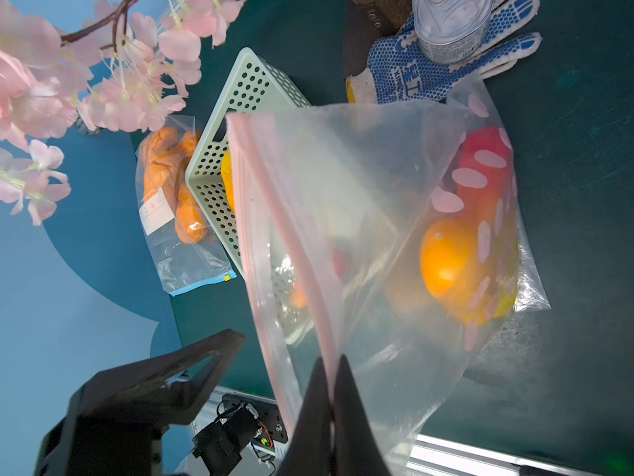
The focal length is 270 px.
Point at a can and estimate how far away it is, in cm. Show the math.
Position in the image: (450, 22)
Opposite edges: (416, 32), (486, 32)
Apparent size = 486 - 416 = 70 px
Actual size: about 6.7 cm
Depth = focal length * actual size / apparent size = 270 * 6.7 / 70 = 25.8 cm
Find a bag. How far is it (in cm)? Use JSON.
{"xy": [191, 261], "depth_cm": 54.3}
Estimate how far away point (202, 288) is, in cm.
66.1
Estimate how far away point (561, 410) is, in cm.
30.8
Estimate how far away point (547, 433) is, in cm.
31.9
